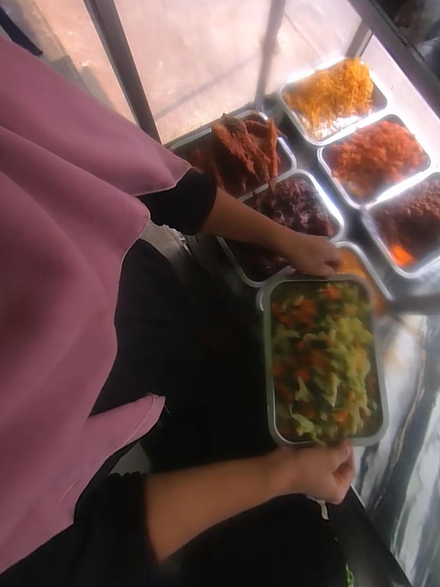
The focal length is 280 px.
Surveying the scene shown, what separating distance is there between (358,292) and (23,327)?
0.444 metres

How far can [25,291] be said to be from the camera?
0.527 feet

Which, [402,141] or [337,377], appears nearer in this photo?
[337,377]

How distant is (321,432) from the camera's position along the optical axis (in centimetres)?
43.4

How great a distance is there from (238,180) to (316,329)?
1.177ft

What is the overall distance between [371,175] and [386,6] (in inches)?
14.19

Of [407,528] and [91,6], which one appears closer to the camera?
[91,6]

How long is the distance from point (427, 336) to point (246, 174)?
20.56 inches

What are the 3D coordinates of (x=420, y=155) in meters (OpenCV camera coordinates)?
(0.466, -0.323, 0.552)

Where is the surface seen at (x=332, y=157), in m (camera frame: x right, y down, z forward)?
(0.261, -0.315, 0.567)

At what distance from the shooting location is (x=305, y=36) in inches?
60.91

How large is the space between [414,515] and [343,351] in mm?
418

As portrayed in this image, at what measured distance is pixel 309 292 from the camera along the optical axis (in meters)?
0.440

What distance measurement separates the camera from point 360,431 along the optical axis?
45.1 cm

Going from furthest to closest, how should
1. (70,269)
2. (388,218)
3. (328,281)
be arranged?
(388,218) → (328,281) → (70,269)

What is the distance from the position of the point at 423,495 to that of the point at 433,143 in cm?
162.2

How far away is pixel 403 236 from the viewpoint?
0.564 metres

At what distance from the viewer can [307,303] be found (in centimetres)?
43.5

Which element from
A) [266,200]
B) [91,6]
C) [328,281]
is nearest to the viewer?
[91,6]

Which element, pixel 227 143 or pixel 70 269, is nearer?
pixel 70 269

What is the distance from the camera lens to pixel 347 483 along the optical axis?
1.311ft

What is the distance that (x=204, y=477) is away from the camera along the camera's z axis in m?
0.410

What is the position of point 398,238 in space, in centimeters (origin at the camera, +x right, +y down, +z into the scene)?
(40.5, -13.0, 57.1)
